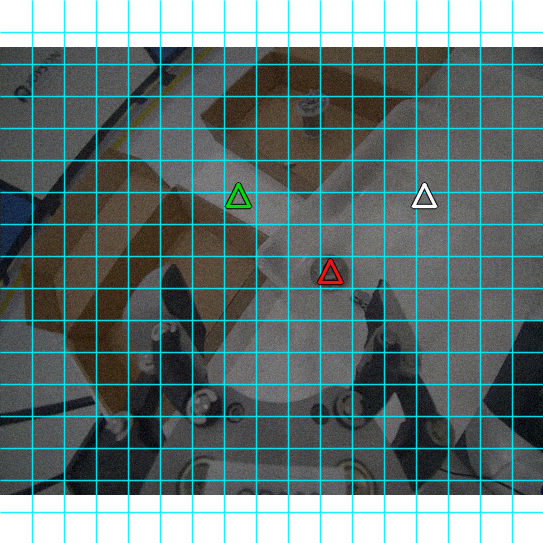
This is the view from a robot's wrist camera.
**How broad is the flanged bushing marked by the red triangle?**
About 55 millimeters.

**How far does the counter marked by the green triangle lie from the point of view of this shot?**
It's roughly 377 millimeters from the lens.

